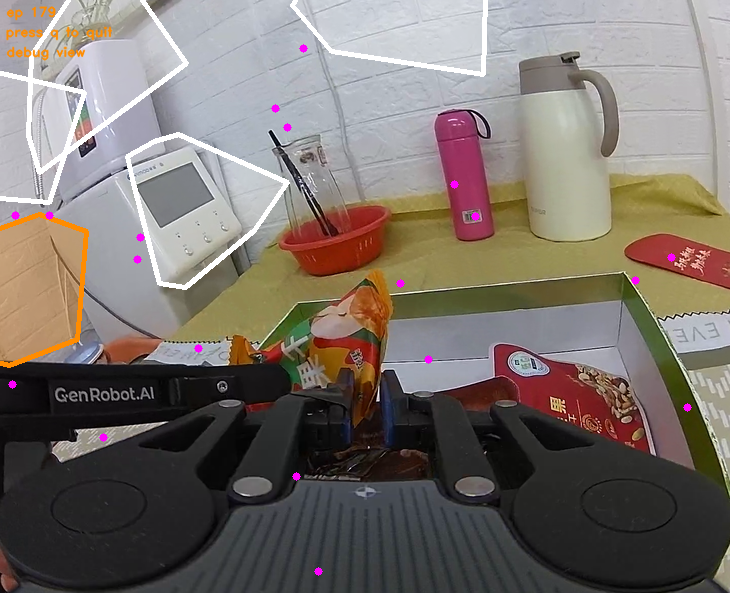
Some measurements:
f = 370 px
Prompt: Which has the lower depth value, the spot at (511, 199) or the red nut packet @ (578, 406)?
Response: the red nut packet @ (578, 406)

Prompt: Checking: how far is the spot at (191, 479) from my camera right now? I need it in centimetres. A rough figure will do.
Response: 6 centimeters

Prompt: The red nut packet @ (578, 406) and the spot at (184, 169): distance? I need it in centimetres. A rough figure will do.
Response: 76 centimeters

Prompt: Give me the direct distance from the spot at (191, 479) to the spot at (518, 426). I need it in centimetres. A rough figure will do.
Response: 7 centimeters

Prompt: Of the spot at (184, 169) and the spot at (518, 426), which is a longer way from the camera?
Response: the spot at (184, 169)

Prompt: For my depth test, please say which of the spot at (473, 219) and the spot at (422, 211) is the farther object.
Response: the spot at (422, 211)

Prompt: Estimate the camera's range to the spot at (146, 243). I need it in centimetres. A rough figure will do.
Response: 59 centimeters

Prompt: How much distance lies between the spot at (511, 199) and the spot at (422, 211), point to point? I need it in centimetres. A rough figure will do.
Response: 16 centimeters

